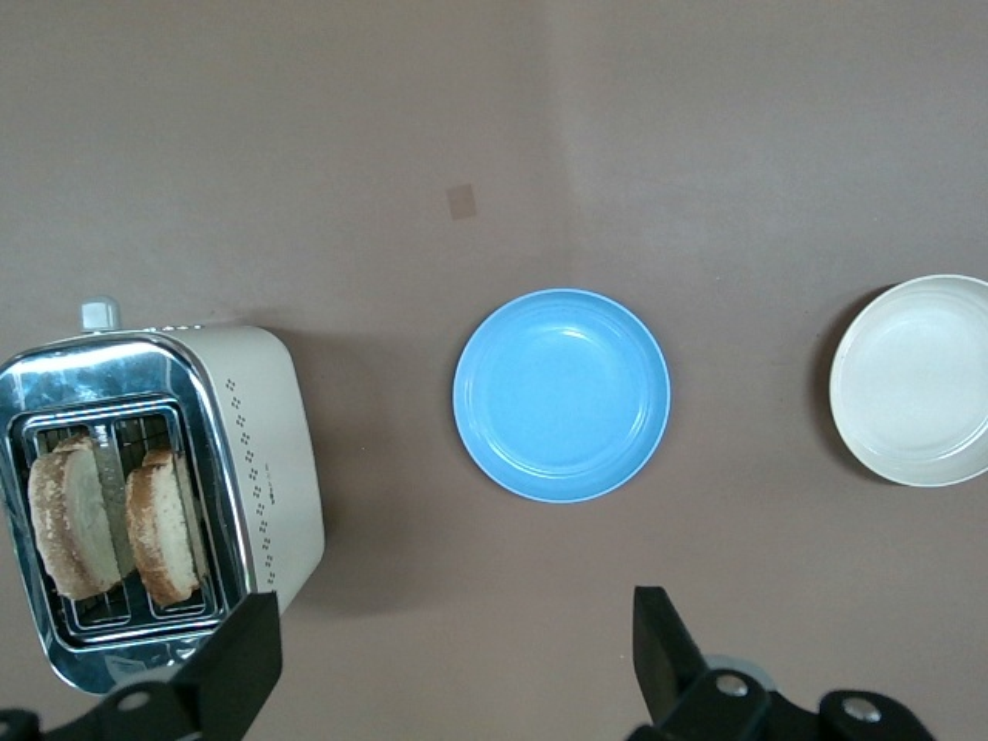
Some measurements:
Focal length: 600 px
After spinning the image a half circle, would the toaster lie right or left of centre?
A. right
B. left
A
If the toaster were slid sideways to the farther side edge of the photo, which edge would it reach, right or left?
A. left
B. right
B
